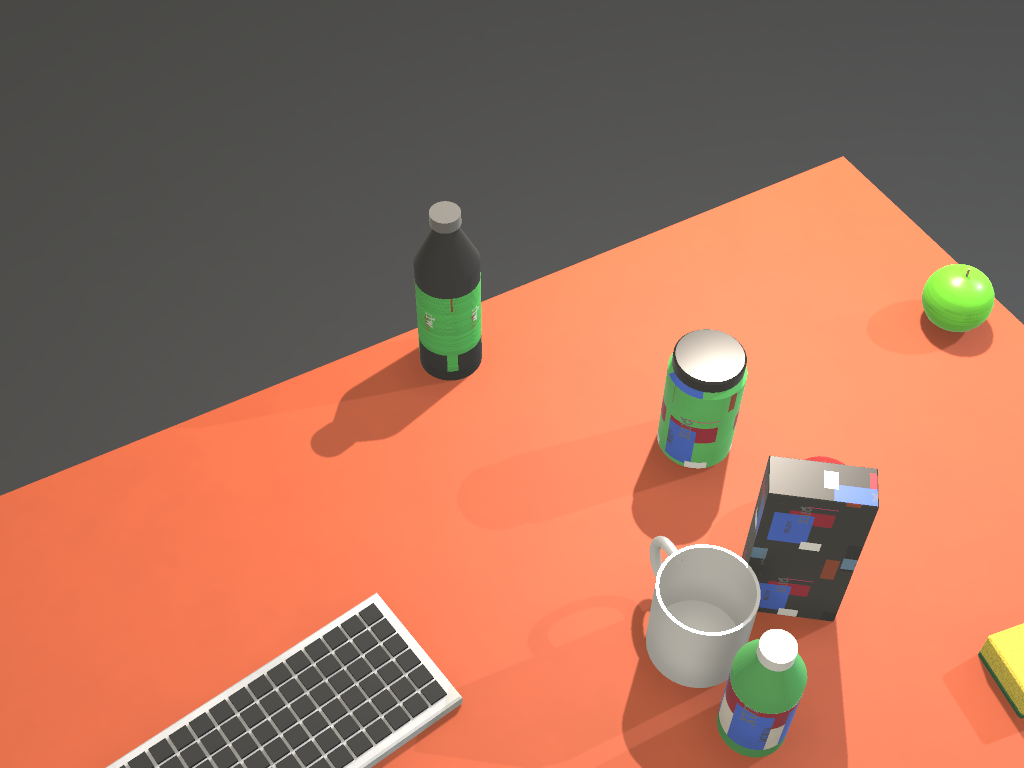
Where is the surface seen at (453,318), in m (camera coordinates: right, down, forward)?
(-0.057, -0.064, 1.294)

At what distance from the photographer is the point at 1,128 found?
2642mm

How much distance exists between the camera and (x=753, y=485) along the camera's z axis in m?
1.288

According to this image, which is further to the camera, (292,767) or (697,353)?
(697,353)

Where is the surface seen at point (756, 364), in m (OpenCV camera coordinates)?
(0.256, -0.020, 1.385)

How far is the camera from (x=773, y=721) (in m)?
1.058

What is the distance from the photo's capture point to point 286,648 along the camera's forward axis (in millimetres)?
1172

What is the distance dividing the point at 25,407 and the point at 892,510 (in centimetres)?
149.7

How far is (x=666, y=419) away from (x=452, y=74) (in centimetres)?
166.5

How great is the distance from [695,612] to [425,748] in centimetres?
27.1

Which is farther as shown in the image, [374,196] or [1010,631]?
[374,196]

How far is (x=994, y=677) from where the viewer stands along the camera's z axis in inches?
45.51

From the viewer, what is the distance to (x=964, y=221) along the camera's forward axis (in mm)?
2497

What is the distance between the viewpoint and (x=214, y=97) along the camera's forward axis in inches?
106.66

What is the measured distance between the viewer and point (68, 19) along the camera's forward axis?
2.872 metres

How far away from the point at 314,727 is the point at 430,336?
407 mm

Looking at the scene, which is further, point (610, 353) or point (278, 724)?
point (610, 353)
